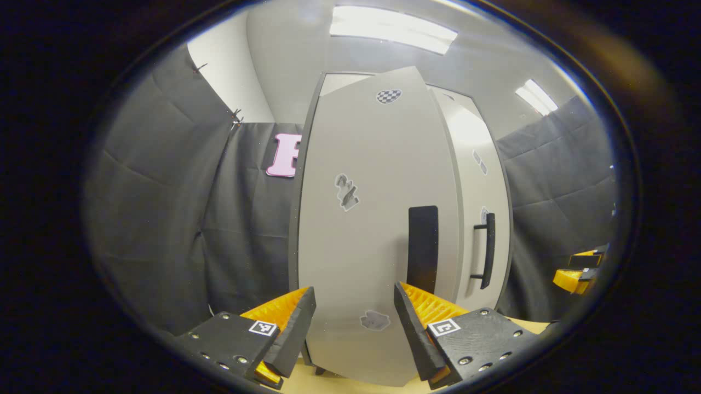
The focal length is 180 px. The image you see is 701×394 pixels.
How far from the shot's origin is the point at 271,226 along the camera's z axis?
0.910 meters

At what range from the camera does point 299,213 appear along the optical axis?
1.092 feet

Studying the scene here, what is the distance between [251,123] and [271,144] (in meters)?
0.319

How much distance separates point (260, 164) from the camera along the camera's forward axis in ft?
3.307

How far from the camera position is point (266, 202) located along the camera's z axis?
37.17 inches

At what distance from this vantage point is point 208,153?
2.575ft

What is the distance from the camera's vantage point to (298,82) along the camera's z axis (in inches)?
71.19

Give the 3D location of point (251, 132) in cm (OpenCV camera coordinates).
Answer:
(-72.2, -55.9, 105.9)

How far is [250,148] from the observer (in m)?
1.018

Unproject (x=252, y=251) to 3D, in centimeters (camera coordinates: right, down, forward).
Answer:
(-54.1, 32.9, 82.8)

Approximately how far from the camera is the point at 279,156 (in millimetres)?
1062

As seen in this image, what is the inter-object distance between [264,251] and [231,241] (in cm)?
21.2

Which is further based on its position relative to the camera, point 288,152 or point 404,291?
point 288,152

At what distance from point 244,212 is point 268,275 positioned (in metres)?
0.433

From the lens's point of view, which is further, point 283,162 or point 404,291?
point 283,162

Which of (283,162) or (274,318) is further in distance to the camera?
(283,162)

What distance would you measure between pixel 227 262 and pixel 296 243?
79.3 centimetres
